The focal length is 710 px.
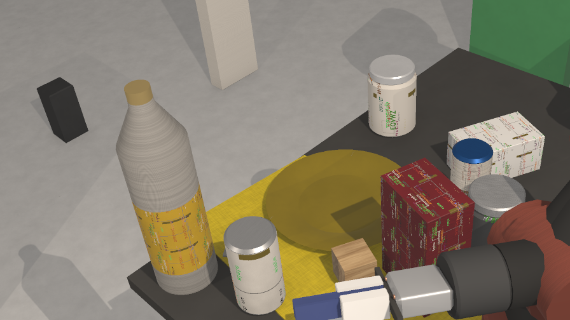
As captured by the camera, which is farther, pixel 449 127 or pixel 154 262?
pixel 449 127

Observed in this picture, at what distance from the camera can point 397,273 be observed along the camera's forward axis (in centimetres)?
76.2

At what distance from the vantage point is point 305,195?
43.17 inches

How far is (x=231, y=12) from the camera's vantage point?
269.8 centimetres

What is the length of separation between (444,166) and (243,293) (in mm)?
410

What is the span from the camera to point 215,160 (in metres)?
2.487

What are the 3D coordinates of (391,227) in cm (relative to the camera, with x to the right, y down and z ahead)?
(13.3, 8.5, 89.1)

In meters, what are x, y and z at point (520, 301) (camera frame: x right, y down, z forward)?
(0.242, 0.146, 0.732)

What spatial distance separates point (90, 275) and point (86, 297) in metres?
0.086

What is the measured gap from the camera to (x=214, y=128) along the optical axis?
263.9 cm

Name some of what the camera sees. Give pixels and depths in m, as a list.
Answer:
- can (255,265): 0.865 m
- jar (392,95): 1.139 m
- cube (353,261): 0.925 m
- bottle (165,193): 0.859 m

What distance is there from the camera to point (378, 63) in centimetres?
116.1

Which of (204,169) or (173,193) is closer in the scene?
(173,193)

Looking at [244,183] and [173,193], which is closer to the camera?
[173,193]

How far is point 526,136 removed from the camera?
3.485 ft

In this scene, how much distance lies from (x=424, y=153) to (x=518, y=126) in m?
0.153

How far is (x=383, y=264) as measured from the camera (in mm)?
959

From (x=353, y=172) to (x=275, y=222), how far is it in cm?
16.6
